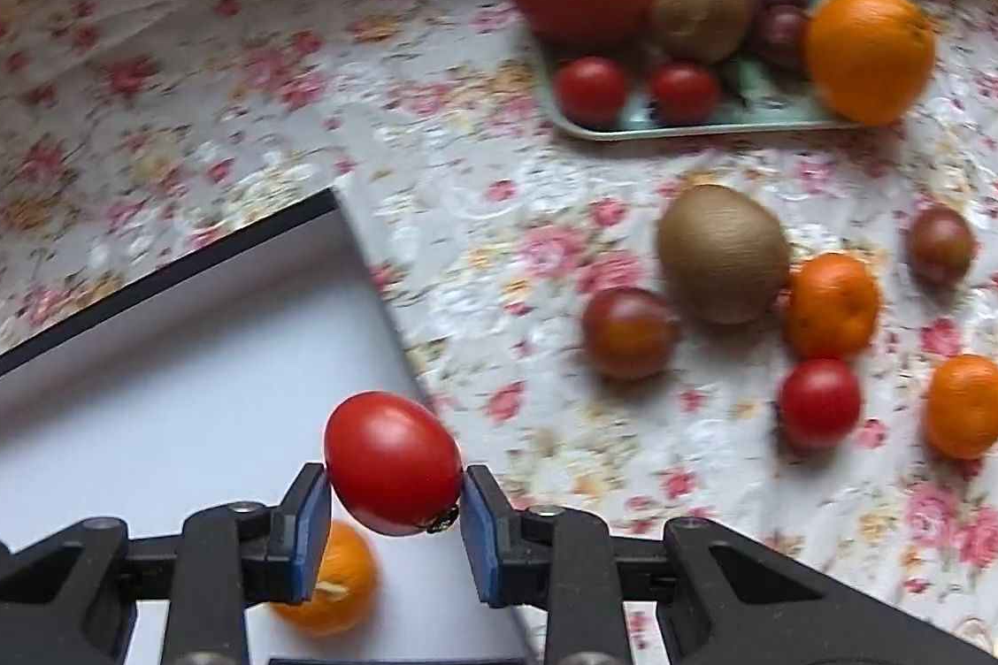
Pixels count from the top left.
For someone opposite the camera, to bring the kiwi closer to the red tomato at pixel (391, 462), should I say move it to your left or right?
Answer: Right
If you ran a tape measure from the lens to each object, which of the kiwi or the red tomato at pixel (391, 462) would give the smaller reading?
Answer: The red tomato
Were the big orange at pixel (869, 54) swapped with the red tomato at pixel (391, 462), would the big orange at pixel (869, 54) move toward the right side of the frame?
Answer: No
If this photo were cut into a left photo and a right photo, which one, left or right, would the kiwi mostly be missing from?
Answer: Left
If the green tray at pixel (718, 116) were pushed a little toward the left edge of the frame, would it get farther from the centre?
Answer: No
